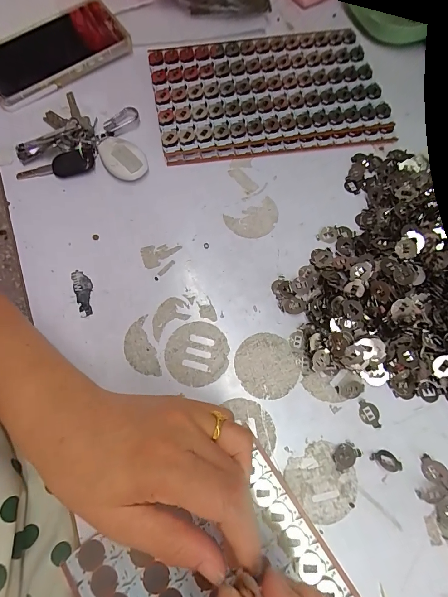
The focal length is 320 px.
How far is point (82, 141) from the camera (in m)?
0.328
